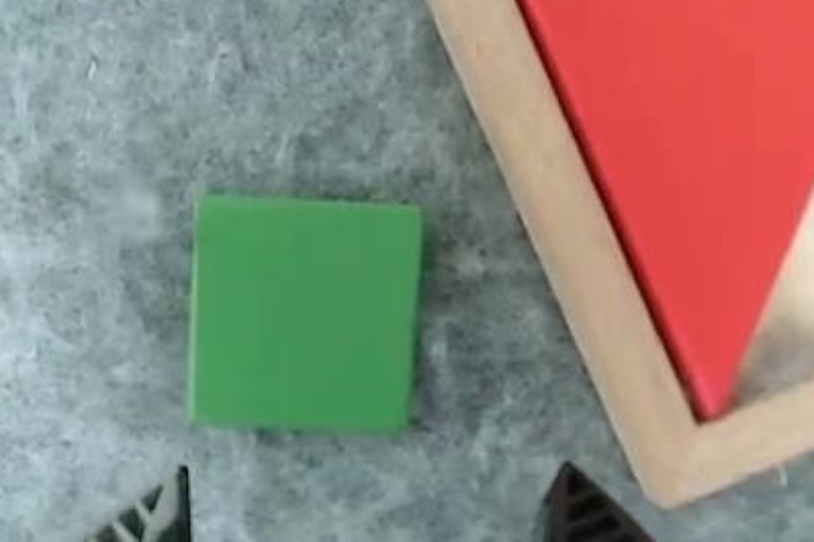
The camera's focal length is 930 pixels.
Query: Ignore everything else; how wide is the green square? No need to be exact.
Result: Roughly 33mm.
